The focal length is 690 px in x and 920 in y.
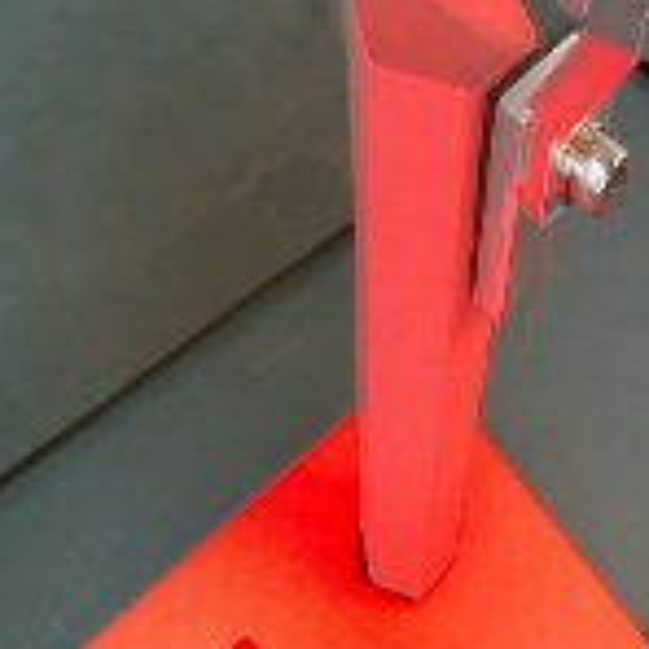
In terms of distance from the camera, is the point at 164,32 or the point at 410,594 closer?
the point at 410,594

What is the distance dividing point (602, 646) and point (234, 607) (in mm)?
120

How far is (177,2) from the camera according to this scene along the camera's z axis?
0.324 meters

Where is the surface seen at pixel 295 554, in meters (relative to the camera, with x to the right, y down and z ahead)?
(-0.009, 0.059, 0.234)

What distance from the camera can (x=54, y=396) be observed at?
31.0cm

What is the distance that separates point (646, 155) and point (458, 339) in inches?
11.69

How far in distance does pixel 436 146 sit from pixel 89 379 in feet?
0.750

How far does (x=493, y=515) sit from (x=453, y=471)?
0.189 ft

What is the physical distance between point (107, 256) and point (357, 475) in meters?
0.143

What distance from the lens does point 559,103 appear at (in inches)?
4.60

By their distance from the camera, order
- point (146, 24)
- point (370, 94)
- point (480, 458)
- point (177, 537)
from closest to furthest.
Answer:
point (370, 94) < point (480, 458) < point (177, 537) < point (146, 24)

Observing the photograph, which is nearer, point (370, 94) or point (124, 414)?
point (370, 94)

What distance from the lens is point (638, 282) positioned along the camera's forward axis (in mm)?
348

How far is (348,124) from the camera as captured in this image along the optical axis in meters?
0.360

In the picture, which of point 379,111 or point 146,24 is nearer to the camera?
point 379,111

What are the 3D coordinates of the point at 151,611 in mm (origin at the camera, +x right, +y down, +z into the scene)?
(-55, 70, 227)

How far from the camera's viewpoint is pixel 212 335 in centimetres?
34.2

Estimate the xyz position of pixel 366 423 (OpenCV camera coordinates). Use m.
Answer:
(0.012, 0.020, 0.187)

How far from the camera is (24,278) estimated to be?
303 mm

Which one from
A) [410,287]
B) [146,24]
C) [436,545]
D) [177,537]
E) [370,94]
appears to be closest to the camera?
[370,94]

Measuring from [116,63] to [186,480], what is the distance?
0.460ft

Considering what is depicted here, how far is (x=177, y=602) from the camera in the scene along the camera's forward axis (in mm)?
228

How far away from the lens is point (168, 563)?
0.943ft
